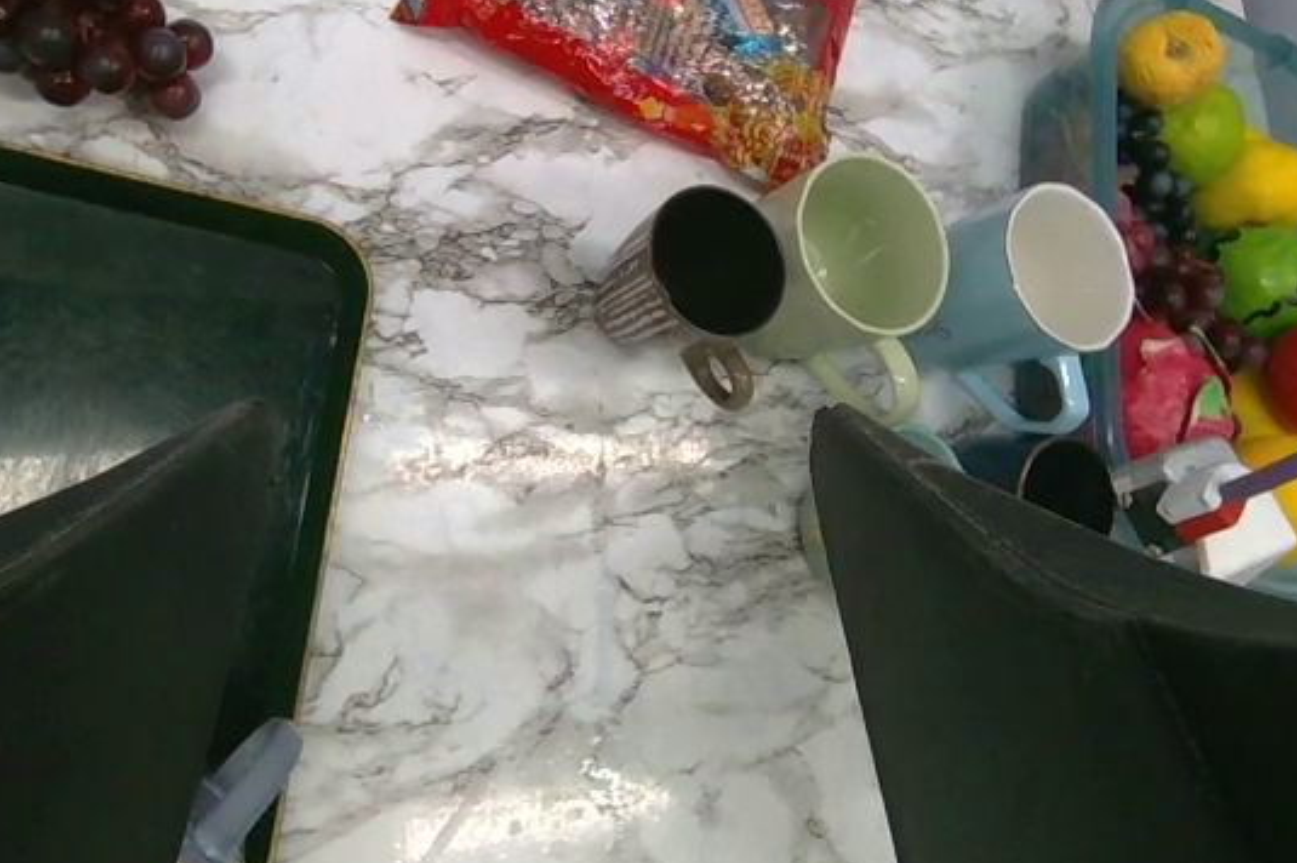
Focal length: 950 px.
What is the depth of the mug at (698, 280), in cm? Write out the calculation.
Real span ≈ 6.9 cm
Edge pixels: (627, 237), (764, 321)
Span in the image = √((764 - 627)² + (321 - 237)²) = 161 px
Distance from the camera = focal length · real span / span in the image = 950 · 6.9 / 161 = 40.7 cm
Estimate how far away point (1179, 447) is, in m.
0.334
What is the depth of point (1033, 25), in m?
0.652
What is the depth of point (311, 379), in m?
0.406
